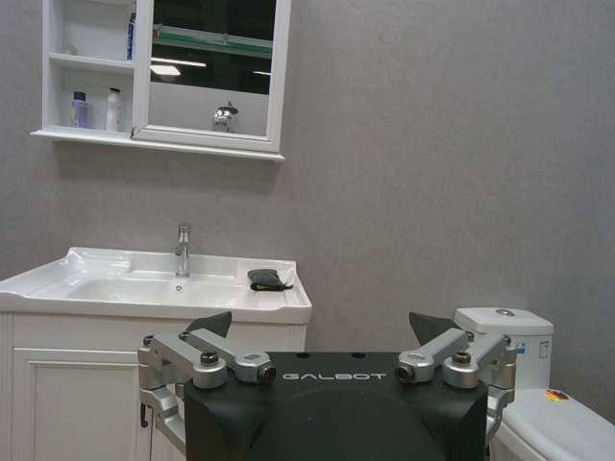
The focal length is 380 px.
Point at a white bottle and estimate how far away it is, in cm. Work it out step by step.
Pixel: (113, 101)
Edges: (113, 87), (113, 131)
Size in the image = 131 - 87 = 44 px
Actual size ≈ 13.0 cm
Distance from the camera = focal length × actual size / size in the image = 380 × 13.0 / 44 = 112.3 cm
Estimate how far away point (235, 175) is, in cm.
125.1
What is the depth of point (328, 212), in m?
1.29
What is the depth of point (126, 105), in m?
1.17
